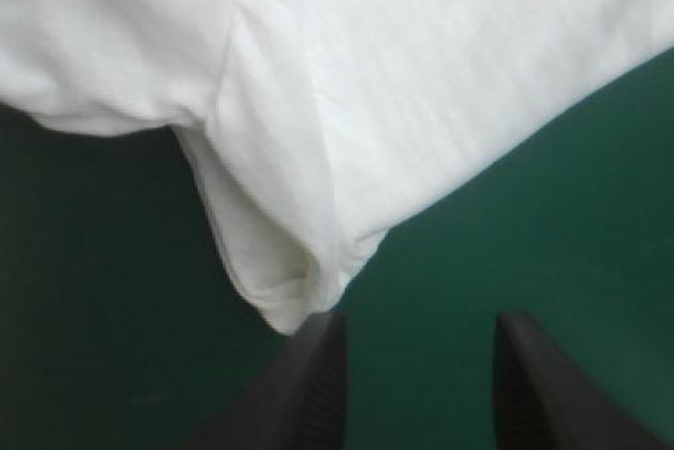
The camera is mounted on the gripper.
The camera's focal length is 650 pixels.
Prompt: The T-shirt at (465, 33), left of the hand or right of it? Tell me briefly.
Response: Looks like right.

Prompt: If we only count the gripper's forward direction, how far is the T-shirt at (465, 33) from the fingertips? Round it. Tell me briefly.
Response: The T-shirt at (465, 33) is 0.08 meters ahead.

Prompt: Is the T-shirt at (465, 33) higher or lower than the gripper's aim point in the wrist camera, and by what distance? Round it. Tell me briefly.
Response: Estimate: 0.05 meters up.

